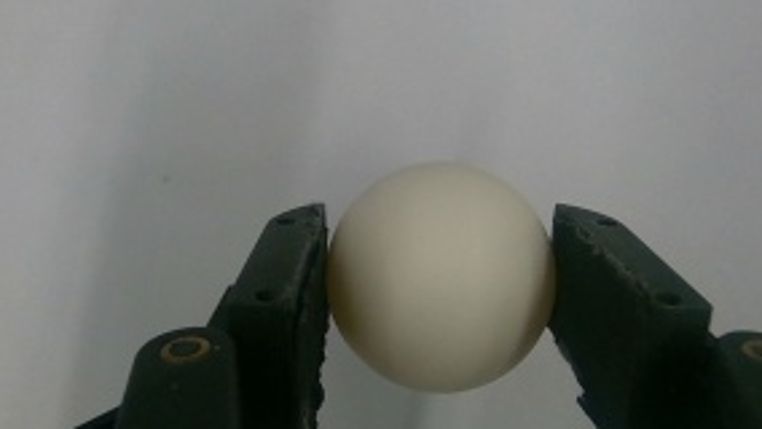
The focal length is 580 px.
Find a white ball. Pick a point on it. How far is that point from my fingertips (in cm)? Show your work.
Where the fingertips would meet: at (438, 253), depth: about 11.4 cm
White ball: at (438, 277), depth: about 7.9 cm
Forward = object depth - fingertip depth = 7.9 - 11.4 = -3.5 cm
Right of the fingertips: about -0.3 cm
Down from the fingertips: about 0.1 cm
Distance = sqrt(forward^2 + right^2 + down^2) = sqrt((-3.5)^2 + (-0.3)^2 + 0.1^2) = 3.5 cm
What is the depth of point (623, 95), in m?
0.163
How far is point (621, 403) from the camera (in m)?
0.068
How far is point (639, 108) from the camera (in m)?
0.163
